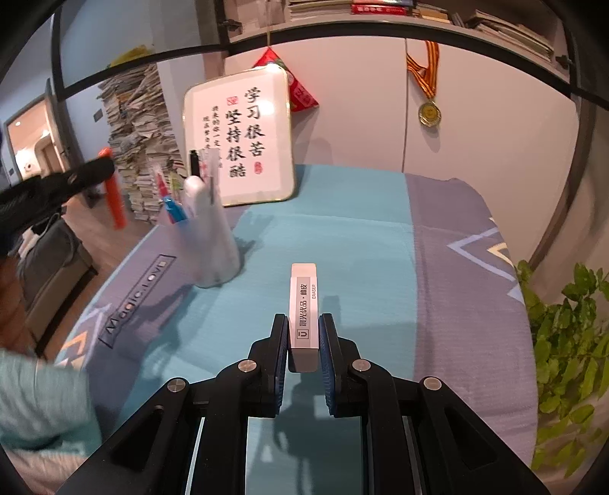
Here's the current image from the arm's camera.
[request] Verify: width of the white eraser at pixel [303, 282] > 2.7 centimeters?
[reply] No
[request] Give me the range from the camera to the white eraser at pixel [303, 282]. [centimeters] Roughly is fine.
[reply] About 14 centimeters from the camera.
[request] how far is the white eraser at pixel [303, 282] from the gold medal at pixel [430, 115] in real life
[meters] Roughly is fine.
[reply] It's about 0.55 meters.
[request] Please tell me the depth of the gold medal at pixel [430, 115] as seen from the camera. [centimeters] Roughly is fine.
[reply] Somewhere near 42 centimeters.
